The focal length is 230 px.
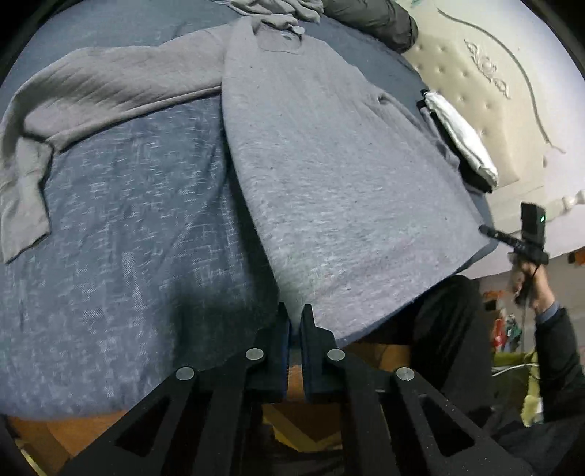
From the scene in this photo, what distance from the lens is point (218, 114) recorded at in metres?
0.24

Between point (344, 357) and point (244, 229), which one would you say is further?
point (244, 229)

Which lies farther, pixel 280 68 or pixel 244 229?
pixel 280 68

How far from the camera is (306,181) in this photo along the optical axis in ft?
0.69

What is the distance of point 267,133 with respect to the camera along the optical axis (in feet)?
0.72

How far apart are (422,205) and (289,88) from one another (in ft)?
0.85

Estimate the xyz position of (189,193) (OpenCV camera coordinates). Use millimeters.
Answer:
(-98, -54, 197)

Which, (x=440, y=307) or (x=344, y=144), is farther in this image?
(x=440, y=307)

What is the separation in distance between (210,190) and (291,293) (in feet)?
0.45

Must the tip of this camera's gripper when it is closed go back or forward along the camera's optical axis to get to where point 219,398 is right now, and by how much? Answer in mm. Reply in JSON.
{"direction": "back", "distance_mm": 73}

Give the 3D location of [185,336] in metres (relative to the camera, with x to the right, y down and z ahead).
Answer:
(-0.089, 0.071, 0.163)

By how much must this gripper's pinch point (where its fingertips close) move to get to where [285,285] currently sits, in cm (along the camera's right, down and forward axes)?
(-0.4, -1.2, 1.3)

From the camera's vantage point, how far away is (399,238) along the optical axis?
0.22 metres

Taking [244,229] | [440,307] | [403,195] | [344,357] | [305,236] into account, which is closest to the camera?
[344,357]

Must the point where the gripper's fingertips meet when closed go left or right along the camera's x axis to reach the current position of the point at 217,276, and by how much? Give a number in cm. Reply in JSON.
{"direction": "left", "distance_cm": 6.6}

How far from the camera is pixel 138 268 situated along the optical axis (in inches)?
6.21

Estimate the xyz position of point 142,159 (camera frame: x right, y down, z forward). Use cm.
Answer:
(-15.4, -9.3, 18.3)

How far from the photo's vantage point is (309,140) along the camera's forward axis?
0.802 feet

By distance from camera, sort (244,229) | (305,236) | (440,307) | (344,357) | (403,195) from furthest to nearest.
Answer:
1. (440,307)
2. (403,195)
3. (244,229)
4. (305,236)
5. (344,357)

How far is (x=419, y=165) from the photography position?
31.8 cm

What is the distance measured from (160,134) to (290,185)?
0.534 ft

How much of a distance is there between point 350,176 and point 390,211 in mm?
61

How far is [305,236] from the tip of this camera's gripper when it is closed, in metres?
0.07

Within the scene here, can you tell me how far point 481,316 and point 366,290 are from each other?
31.6 centimetres

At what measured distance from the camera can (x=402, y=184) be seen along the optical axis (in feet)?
0.91

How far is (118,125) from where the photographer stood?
0.17 metres

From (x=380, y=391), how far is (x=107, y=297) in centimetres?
19.7
